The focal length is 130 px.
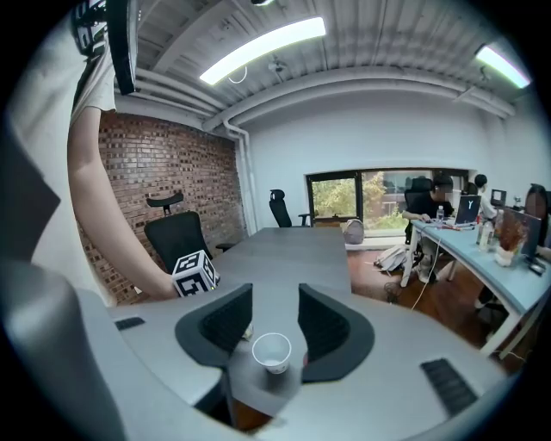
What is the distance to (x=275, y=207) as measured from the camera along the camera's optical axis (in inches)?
67.52

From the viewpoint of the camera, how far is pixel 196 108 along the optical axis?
136.1 centimetres

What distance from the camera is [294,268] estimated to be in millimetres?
617

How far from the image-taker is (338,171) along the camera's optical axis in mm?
2024

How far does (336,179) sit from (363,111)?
1244 mm

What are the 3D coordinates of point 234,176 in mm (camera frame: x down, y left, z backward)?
(-873, 845, -2526)

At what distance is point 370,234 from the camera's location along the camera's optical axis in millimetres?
2095

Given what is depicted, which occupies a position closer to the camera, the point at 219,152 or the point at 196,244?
the point at 196,244

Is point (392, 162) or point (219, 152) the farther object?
point (219, 152)

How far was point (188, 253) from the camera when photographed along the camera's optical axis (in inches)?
39.78

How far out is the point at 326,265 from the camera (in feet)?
1.937

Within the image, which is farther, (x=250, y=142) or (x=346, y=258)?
(x=250, y=142)

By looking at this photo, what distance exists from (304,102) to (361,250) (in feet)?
8.922

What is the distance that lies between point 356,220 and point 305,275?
1.893m

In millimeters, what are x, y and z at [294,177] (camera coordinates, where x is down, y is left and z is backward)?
(-726, -316, -2187)

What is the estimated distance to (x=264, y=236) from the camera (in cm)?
114.8

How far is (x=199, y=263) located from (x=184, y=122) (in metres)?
2.290

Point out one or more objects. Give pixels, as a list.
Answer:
- cup (273, 352)
